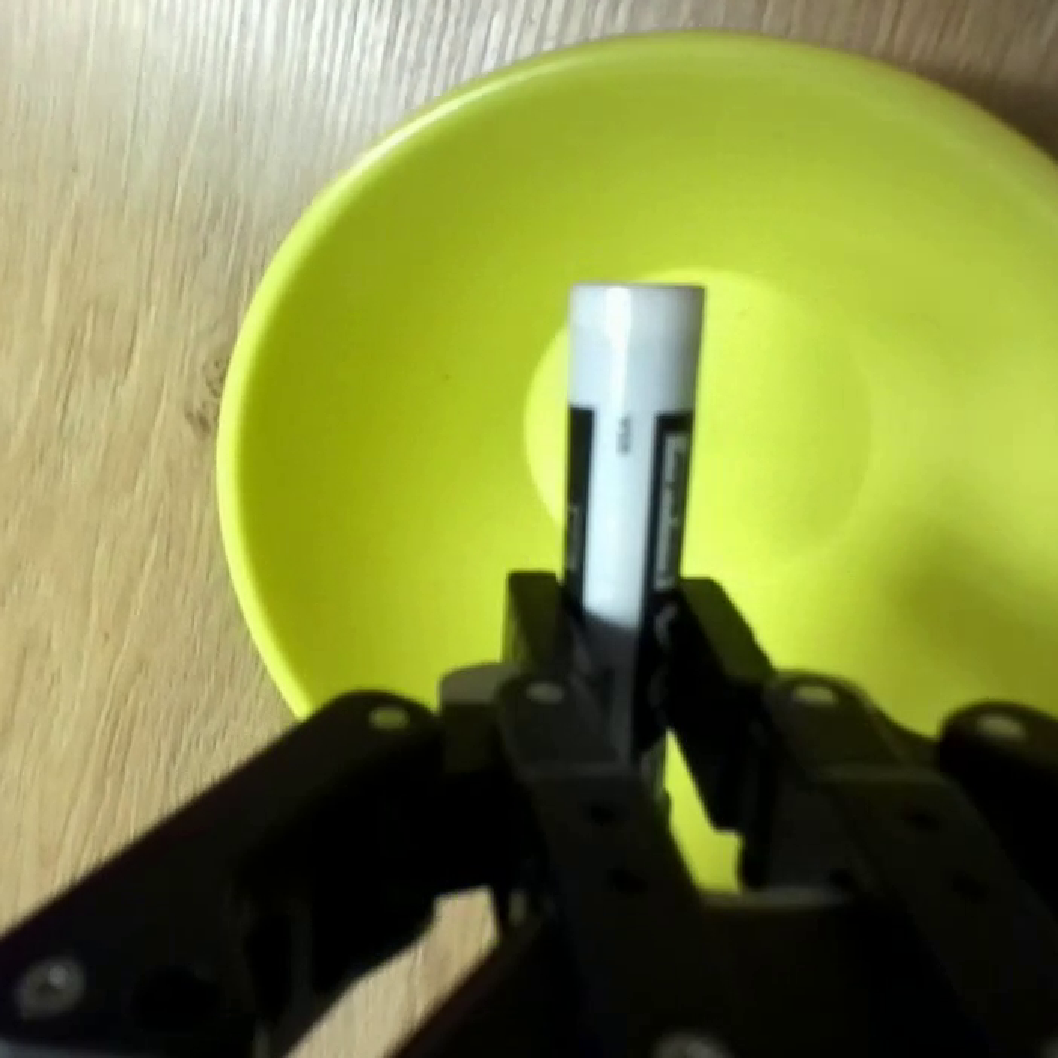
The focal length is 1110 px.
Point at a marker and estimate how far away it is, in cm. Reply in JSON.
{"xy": [630, 318], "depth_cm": 14.4}
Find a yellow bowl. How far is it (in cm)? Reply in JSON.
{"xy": [951, 499], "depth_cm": 22.7}
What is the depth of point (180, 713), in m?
0.361
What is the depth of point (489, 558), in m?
0.278
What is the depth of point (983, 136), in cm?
16.1
